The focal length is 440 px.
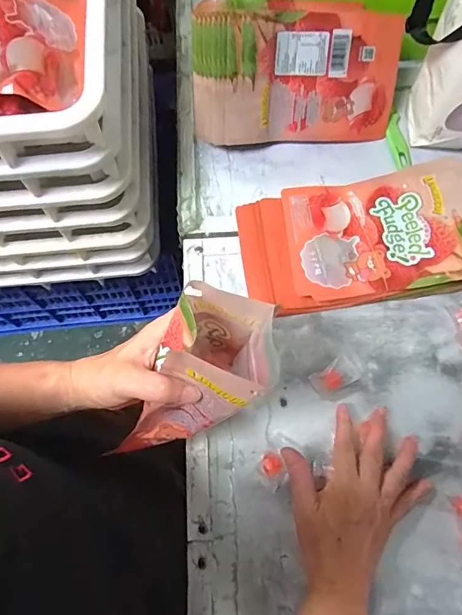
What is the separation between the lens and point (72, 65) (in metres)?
0.47

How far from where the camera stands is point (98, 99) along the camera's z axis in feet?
1.38

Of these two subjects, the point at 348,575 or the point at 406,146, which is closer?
the point at 348,575

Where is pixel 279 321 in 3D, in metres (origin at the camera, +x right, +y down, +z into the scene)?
(0.060, 0.017, 0.554)

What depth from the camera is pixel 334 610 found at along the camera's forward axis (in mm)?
394

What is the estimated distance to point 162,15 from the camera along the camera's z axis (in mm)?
1096

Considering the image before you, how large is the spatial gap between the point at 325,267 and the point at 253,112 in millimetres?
234

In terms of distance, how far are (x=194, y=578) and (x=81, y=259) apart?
477 millimetres

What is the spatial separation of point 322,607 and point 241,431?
7.05 inches

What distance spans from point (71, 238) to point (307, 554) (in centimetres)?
50.6

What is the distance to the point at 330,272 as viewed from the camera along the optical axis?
53.1 cm

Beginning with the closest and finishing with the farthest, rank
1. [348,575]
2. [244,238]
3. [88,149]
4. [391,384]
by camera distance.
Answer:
[348,575]
[88,149]
[391,384]
[244,238]

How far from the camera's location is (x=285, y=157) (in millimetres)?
627

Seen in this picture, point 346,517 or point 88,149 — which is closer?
point 346,517

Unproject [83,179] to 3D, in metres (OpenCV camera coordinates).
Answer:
(-0.182, -0.159, 0.530)

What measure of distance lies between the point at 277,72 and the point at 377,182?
0.20m

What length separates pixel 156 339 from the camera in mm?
370

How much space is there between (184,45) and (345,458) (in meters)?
0.66

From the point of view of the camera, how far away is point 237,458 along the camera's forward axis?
1.641 ft

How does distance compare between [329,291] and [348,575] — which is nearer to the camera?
[348,575]

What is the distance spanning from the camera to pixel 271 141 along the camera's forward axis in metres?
0.62

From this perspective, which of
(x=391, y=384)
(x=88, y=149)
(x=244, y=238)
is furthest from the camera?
(x=244, y=238)

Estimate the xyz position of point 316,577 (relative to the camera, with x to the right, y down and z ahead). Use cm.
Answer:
(7.8, 24.5, 41.1)
